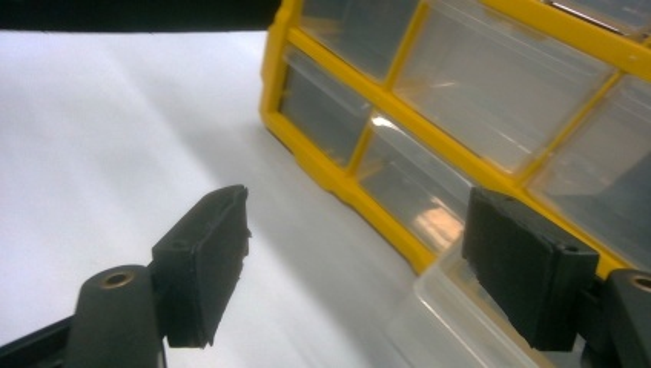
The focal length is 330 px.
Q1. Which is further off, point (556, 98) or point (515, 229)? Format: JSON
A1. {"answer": "point (556, 98)"}

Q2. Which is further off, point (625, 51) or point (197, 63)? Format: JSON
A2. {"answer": "point (197, 63)"}

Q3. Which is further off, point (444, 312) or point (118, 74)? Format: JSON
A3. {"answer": "point (118, 74)"}

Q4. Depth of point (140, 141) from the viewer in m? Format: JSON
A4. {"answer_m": 0.318}

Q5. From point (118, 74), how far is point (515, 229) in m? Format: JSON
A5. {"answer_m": 0.438}

